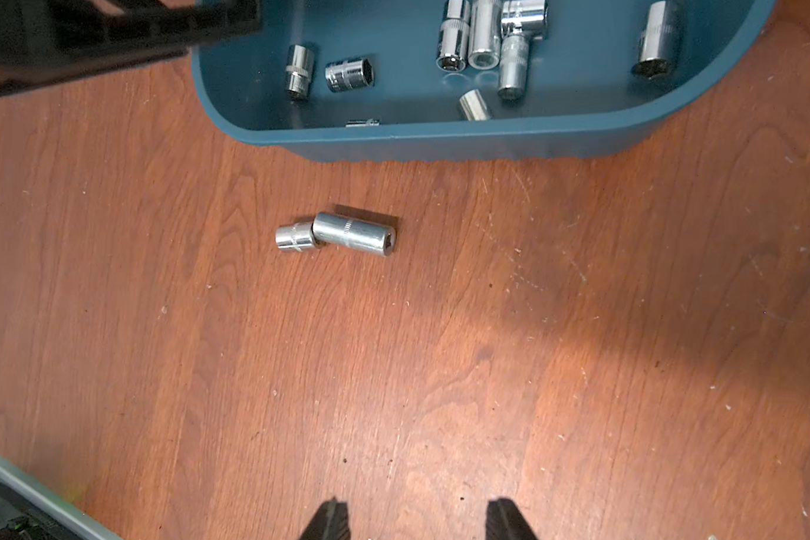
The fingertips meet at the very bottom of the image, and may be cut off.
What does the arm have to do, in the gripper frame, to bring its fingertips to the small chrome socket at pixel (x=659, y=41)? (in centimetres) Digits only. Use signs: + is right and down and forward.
(10.3, -10.6, 14.4)

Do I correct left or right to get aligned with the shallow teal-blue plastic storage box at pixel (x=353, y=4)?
left

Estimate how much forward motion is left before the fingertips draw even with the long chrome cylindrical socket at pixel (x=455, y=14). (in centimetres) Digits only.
18.8

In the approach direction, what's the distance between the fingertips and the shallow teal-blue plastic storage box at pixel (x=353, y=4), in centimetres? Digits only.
23.0

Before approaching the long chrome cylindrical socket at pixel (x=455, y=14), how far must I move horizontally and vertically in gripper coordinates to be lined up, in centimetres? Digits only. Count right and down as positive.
(1.5, -12.1)

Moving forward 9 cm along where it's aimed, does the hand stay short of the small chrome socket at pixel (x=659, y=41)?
Yes

